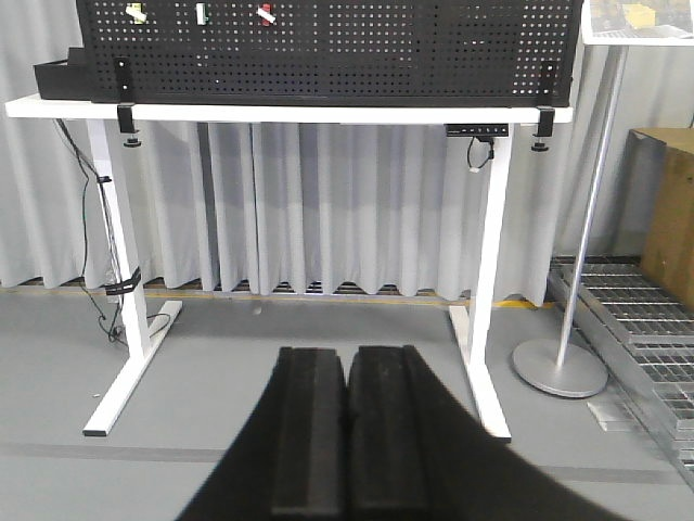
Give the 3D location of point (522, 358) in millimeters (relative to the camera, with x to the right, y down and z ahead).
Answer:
(559, 368, 1711)

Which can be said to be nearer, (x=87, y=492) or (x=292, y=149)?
(x=87, y=492)

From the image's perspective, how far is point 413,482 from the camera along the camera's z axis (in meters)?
0.075

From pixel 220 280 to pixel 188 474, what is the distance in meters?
0.884

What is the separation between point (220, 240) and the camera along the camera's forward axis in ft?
6.531

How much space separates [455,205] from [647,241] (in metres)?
0.663

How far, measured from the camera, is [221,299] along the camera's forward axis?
2102mm

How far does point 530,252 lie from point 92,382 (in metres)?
1.539

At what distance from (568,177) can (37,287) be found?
6.894 ft

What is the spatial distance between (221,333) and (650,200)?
5.544 ft

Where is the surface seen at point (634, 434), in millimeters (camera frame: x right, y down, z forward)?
(764, 508, 1429)

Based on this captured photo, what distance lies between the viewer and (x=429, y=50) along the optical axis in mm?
1086

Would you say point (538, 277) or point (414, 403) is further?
point (538, 277)

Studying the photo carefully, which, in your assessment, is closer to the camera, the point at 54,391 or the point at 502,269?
the point at 54,391

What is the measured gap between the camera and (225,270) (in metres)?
2.045

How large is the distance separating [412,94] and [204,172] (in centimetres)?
102.5

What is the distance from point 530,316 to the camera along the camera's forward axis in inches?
79.28

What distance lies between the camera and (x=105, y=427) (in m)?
1.435

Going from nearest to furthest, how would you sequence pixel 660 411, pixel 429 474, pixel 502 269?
pixel 429 474
pixel 660 411
pixel 502 269

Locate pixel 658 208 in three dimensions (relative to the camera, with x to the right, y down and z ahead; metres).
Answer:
(1.040, -0.113, 1.798)

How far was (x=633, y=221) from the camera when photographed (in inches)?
83.90

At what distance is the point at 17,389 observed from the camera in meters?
1.588

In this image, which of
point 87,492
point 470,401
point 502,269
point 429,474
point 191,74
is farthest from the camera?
point 502,269
